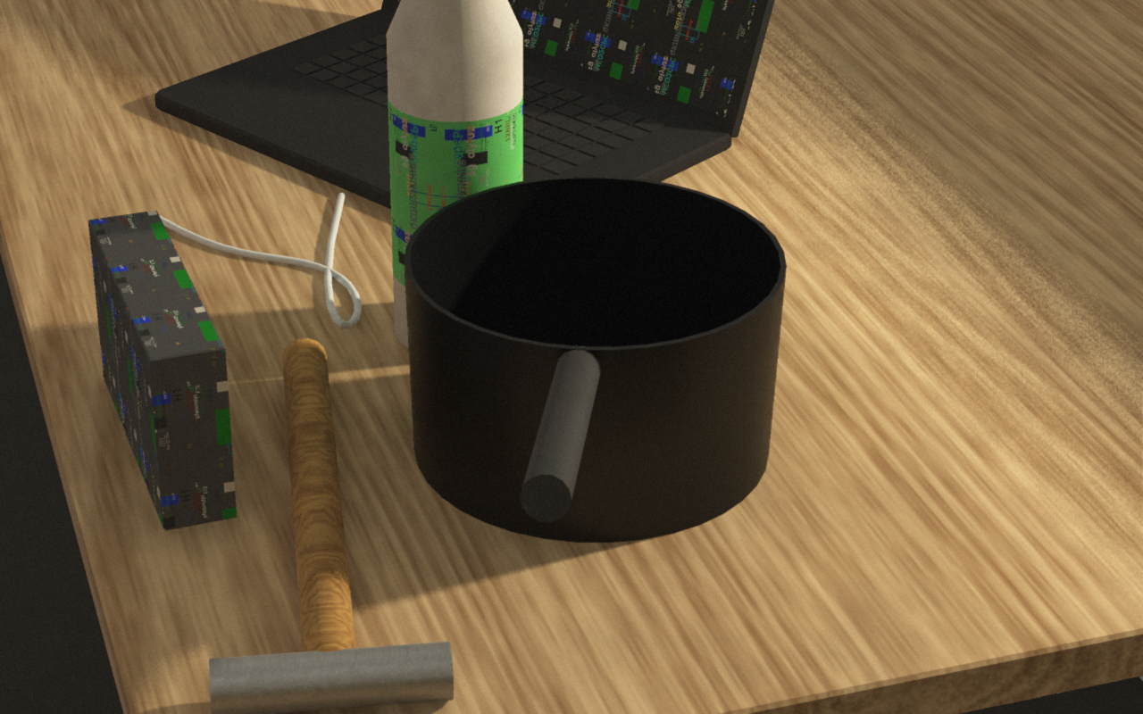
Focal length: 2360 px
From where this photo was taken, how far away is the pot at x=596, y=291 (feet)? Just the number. 4.4
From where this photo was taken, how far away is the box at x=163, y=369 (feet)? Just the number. 3.8
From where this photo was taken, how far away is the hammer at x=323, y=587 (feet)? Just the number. 3.7
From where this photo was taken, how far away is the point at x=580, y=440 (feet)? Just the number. 3.4
